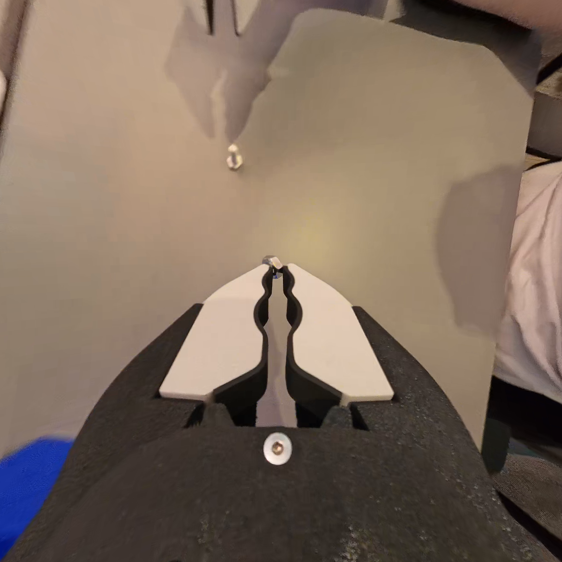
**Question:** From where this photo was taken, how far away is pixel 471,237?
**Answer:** 28.0 cm

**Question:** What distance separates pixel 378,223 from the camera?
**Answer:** 27.4 cm

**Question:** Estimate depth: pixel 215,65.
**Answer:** 26.6 cm

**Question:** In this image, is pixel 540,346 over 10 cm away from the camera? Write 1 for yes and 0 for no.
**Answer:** 1

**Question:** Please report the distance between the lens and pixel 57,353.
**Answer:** 24.8 cm

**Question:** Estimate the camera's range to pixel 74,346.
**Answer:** 24.9 cm

